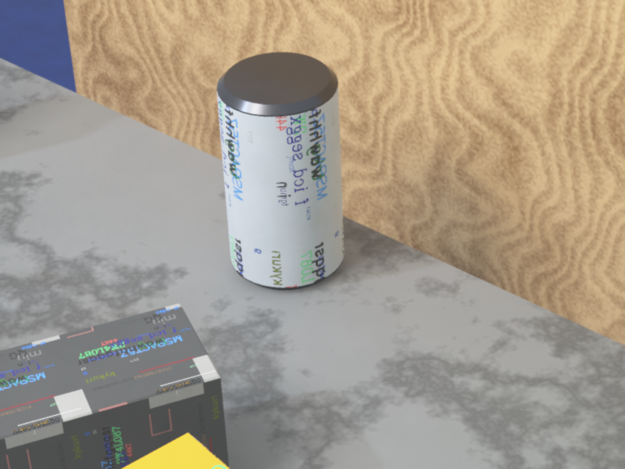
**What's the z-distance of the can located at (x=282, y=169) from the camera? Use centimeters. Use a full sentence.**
The can located at (x=282, y=169) appears at a camera distance of 87.4 centimetres.

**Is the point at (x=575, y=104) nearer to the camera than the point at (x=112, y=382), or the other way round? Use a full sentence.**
Between the point at (x=112, y=382) and the point at (x=575, y=104), the lens is nearest to the point at (x=112, y=382).

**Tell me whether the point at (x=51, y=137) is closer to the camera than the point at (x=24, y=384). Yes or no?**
no

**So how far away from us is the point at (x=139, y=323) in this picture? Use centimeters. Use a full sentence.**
From the lens, the point at (x=139, y=323) is about 78.6 centimetres away.

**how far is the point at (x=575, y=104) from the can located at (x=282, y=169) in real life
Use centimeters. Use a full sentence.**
As the crow flies, the can located at (x=282, y=169) to the point at (x=575, y=104) is 17.5 centimetres.

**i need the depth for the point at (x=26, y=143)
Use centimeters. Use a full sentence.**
The distance between the lens and the point at (x=26, y=143) is 106.9 centimetres.

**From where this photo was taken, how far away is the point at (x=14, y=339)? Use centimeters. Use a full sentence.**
The camera is separated from the point at (x=14, y=339) by 89.8 centimetres.

